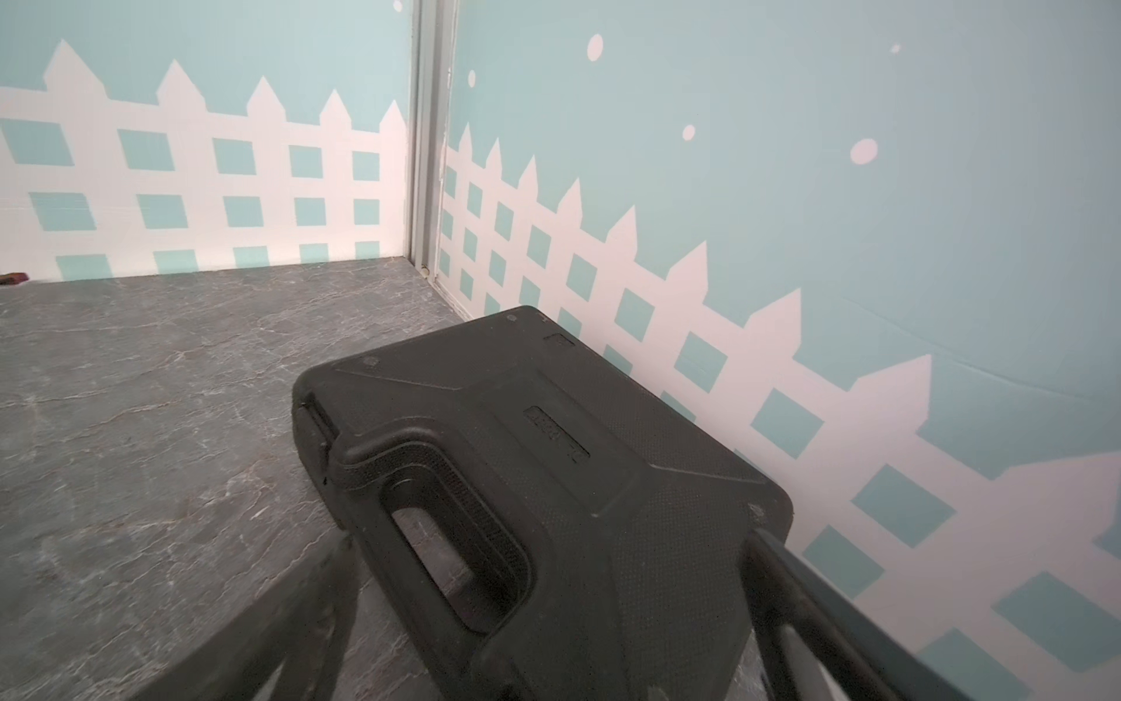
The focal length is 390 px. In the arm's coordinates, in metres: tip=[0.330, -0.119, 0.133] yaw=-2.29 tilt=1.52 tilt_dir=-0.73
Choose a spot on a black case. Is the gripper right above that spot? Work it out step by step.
Black case: at (546, 461)
Going straight down, the gripper lands at: (514, 683)
Gap right in the image ~ 0.008 m
Gap up in the image ~ 0.087 m
Image right, in the arm's axes = (cos(yaw), sin(yaw)) = (cos(-2.29), sin(-2.29)) = (-0.659, -0.752)
Image up, in the arm's axes = (-sin(yaw), cos(yaw)) = (0.752, -0.659)
Move = gap right * image right + gap up * image up = 0.008 * (-0.659, -0.752) + 0.087 * (0.752, -0.659) = (0.060, -0.063) m
New position = tip + move = (0.330, -0.119) + (0.060, -0.063) = (0.390, -0.182) m
Length of the move = sqrt(0.060**2 + (-0.063)**2) = 0.087 m
Lined up (within 0.02 m)? 0.087 >= 0.02, so no
